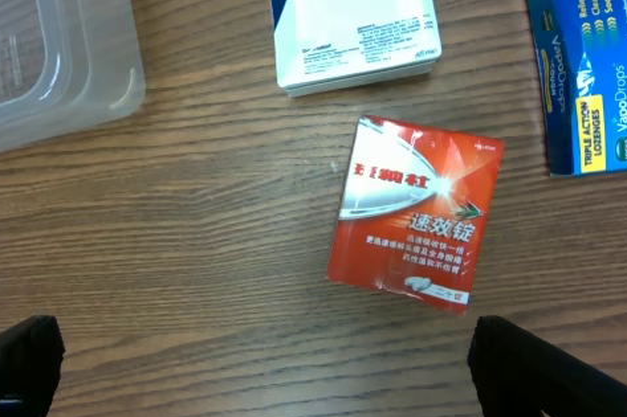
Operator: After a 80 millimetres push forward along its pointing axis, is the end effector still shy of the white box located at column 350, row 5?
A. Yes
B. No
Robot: A.
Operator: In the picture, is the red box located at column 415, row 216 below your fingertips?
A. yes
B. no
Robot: B.
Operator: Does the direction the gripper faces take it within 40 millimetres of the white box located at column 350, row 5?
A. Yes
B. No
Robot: B.
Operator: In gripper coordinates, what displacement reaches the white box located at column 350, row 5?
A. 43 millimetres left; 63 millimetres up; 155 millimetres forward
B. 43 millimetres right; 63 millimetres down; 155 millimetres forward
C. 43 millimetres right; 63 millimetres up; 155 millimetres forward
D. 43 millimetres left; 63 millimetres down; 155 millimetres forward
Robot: C.
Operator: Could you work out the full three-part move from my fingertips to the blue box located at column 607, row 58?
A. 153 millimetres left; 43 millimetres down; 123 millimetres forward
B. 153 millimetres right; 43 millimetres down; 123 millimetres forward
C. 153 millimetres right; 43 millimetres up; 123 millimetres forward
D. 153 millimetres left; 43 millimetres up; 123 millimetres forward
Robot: C.
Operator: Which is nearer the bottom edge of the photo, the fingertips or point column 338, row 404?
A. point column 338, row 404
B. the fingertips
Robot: A.
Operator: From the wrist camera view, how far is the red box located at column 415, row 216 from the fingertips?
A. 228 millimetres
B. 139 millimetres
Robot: B.
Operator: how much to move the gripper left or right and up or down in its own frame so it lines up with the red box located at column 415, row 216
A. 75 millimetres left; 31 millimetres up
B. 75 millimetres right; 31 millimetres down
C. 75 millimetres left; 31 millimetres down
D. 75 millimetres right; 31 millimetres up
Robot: B.
